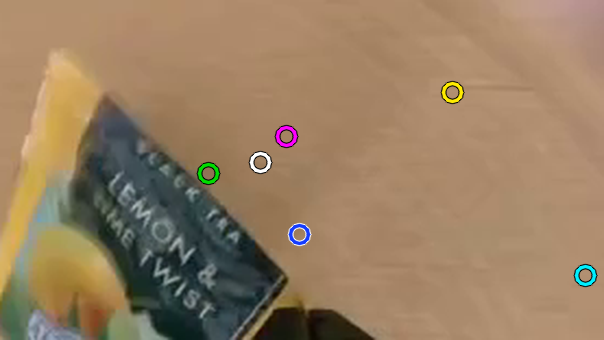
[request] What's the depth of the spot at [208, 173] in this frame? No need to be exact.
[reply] about 6 inches
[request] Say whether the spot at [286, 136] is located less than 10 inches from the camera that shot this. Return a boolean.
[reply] true
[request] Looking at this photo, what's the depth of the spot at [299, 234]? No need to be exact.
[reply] about 6 inches
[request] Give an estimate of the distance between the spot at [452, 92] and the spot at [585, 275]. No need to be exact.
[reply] about 2 inches
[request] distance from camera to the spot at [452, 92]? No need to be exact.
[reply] about 6 inches
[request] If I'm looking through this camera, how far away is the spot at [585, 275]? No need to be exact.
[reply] about 6 inches
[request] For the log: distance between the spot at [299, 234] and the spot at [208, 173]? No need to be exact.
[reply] about 1 inch
